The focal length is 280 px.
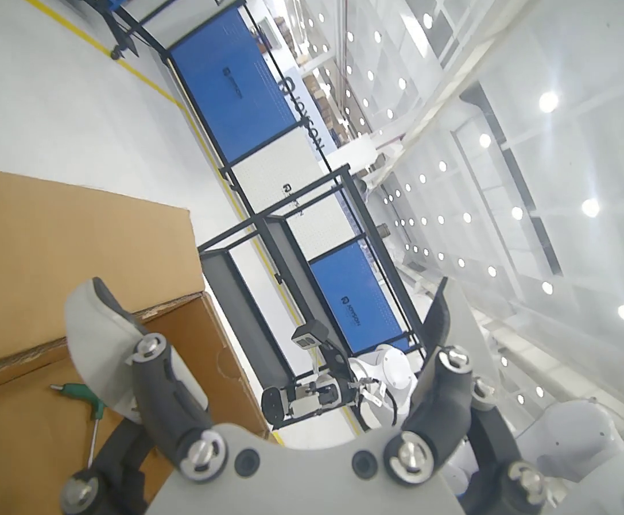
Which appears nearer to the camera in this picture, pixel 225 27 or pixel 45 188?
pixel 45 188

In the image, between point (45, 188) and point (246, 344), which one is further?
point (246, 344)

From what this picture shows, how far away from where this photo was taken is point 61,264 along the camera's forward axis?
0.634 feet

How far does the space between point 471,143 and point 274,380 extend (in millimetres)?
5307

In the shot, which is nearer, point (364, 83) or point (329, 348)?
point (329, 348)

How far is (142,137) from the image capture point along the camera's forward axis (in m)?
1.966

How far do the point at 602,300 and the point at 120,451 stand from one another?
5906 mm

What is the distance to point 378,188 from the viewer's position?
20.507 ft

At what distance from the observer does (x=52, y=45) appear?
143.7 cm

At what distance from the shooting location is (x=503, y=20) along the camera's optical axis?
3.507 m

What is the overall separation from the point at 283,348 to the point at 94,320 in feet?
8.727

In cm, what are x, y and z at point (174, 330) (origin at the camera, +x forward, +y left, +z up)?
(38.4, 19.8, -10.5)

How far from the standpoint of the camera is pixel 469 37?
365.3cm

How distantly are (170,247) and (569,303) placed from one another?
6242 mm

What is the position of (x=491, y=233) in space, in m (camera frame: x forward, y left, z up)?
(5.212, -3.423, 0.461)

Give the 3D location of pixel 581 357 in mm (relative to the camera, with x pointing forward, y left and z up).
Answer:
(4172, -4384, -1607)

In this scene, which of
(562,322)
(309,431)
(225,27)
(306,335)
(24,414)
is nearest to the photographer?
(24,414)

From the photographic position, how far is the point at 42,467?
0.775 ft

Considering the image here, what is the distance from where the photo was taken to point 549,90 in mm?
3580

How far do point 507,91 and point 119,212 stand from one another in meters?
5.520

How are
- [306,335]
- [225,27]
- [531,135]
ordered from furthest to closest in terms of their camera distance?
[531,135] > [225,27] > [306,335]

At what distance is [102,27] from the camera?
2030 mm

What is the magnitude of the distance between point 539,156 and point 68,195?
5515 millimetres
